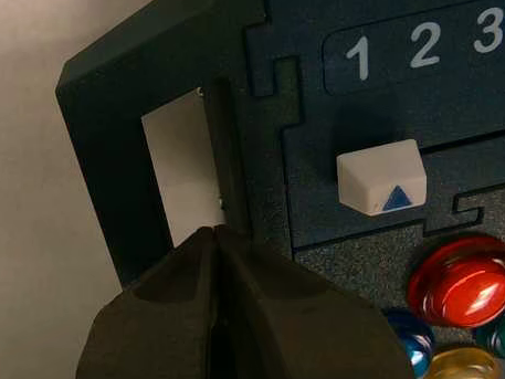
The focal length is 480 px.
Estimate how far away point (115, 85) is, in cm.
10.3
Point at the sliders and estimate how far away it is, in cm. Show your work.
Pixel: (381, 178)
Opposite edges: (338, 189), (425, 170)
Apparent size = √((425 - 338)² + (189 - 170)²) = 89 px
Physical size ≈ 1.9 cm
Distance from the camera = focal length × physical size / apparent size = 480 × 1.9 / 89 = 10.2 cm
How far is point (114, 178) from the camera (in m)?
0.114
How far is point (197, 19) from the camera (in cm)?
9.8
